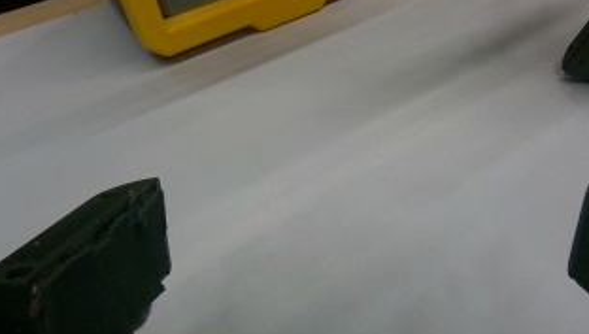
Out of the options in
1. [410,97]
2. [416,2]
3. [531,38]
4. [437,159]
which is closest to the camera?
[437,159]

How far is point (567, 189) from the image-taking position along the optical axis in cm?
17.5

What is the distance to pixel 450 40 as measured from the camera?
263 mm

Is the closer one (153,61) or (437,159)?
(437,159)

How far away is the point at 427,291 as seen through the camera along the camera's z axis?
0.499 feet

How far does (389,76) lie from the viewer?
0.802 ft

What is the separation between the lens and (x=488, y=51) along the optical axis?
9.86 inches

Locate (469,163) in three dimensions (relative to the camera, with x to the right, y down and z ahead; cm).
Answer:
(8.5, -0.2, 19.2)

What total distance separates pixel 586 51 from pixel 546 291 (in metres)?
0.14

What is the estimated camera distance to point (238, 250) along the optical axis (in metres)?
0.17

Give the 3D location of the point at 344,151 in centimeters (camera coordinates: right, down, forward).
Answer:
(2.6, -0.8, 20.7)

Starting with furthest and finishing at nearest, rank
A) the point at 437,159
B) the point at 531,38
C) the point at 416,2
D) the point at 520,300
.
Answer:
the point at 416,2, the point at 531,38, the point at 437,159, the point at 520,300

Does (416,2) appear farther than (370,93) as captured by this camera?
Yes

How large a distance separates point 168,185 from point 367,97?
11.7 cm

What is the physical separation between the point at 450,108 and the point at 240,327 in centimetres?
15.5

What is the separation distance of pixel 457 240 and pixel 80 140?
0.20 meters

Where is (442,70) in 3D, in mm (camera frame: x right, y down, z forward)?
(90, -58, 243)

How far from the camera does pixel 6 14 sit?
1.279ft

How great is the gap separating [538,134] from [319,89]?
0.12 metres

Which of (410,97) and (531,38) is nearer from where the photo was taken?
(410,97)

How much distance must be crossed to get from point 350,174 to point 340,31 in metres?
0.13

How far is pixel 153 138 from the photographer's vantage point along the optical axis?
23.0cm

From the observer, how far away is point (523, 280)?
0.492 feet
